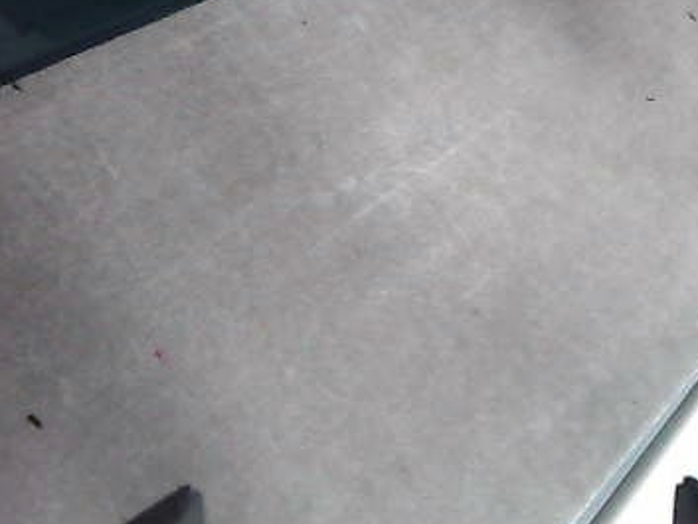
[request] How much distance separates the camera from the surface at (14, 52) (m)?
[reply] Roughly 0.336 m from the viewpoint.
[request] Measure how far the surface at (566, 78) and the surface at (82, 216) are from each other. (Unit: m)
[reply] roughly 0.236 m
[request] What's the camera's distance to the surface at (261, 376) (m)?
[reply] The depth is 0.320 m.
[request] How far off is the surface at (20, 180) from whoever took this picture (m)?
[reply] About 0.322 m from the camera.
[request] Distance of the surface at (566, 78) from the lens (m)?
[reply] Estimated at 0.430 m.
[request] Between the surface at (82, 216) and the surface at (382, 109), what's closest to the camera?
[reply] The surface at (82, 216), I think.
[request] Work out how far the surface at (20, 180) is from the surface at (261, 376). (Unit: m)
[reply] Roughly 0.105 m in a straight line.
